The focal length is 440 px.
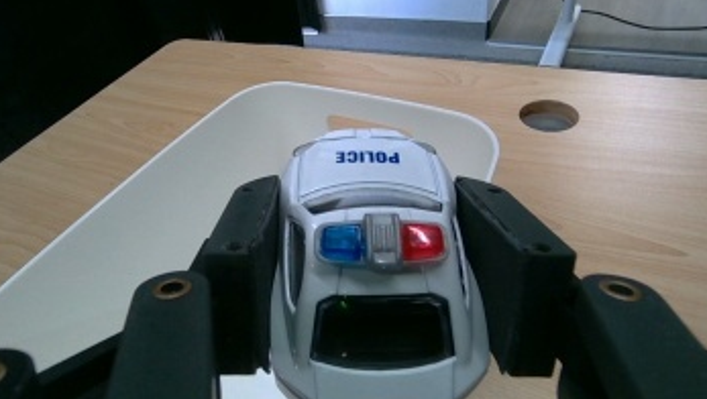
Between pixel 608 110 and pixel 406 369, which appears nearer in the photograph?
pixel 406 369

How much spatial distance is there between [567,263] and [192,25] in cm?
171.6

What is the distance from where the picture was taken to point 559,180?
1.157 feet

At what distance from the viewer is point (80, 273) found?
0.255 m

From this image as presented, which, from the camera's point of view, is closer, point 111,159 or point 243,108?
point 243,108

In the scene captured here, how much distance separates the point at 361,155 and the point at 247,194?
2.5cm

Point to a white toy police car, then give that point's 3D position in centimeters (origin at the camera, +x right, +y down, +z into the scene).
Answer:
(371, 257), at (0.3, 1.0, 7.7)

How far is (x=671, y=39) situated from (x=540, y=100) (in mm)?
1571

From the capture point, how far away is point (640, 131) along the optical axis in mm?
380

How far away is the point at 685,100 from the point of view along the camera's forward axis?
399 mm

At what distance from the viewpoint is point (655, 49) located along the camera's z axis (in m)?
1.571

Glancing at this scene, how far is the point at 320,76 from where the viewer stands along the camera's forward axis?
52.2cm

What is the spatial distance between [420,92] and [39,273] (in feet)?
1.209

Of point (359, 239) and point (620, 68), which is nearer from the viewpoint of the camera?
point (359, 239)

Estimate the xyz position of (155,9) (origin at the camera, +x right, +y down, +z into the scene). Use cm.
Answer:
(-65.1, -62.8, 139.9)

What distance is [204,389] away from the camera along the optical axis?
4.9 centimetres

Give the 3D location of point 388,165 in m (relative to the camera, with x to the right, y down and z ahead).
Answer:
(0.007, -0.007, 0.090)

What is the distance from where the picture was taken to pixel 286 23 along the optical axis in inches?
58.21
